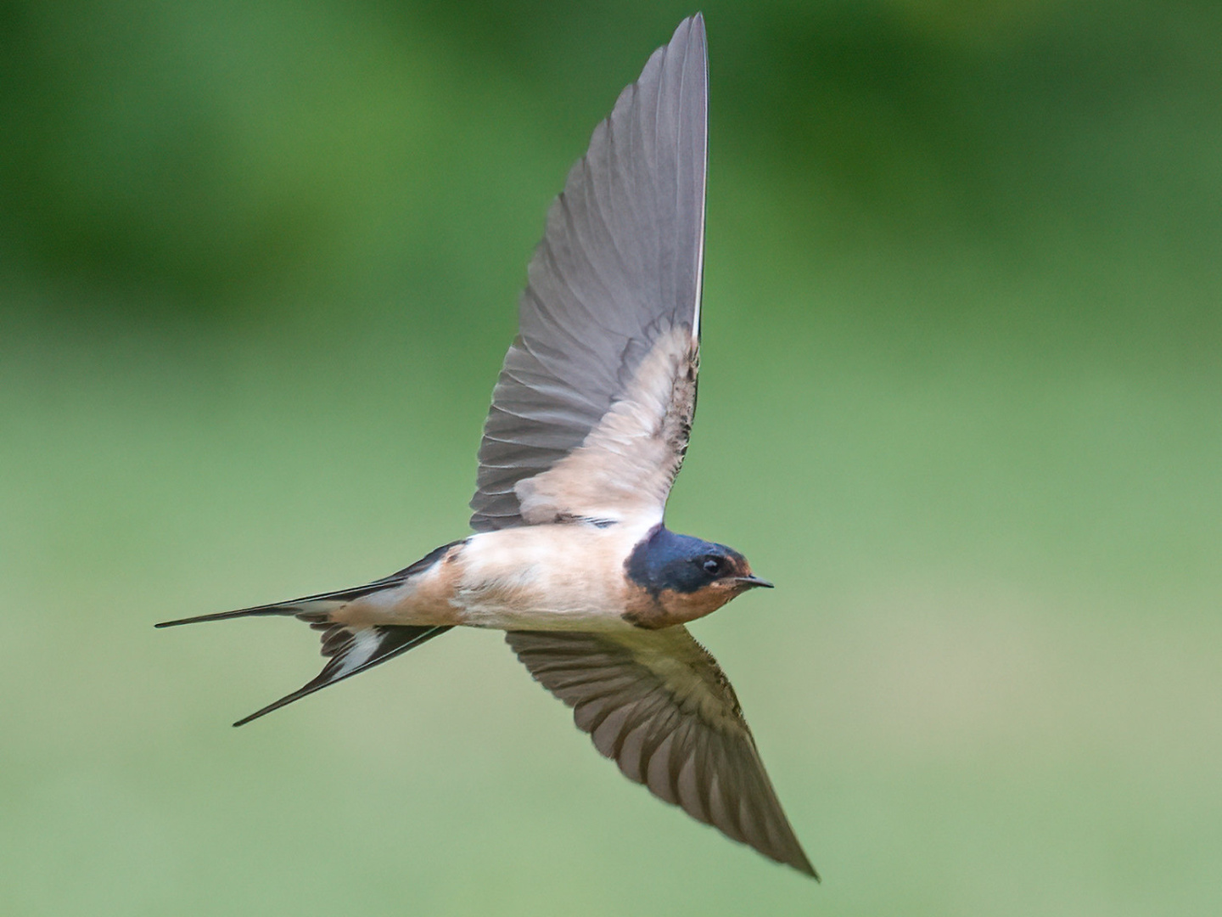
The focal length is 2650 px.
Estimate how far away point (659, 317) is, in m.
0.75
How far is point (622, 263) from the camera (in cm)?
74.7
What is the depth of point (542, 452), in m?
0.75
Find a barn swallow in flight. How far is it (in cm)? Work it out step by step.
Position in the image: (595, 483)
Edge pixels: (595, 745), (686, 20)
Apparent span = sqrt((686 - 595)^2 + (745 - 20)^2) = 731 px
Physical span: about 20.5 cm
Distance = focal length * physical span / apparent span = 2650 * 20.5 / 731 = 74.3 cm
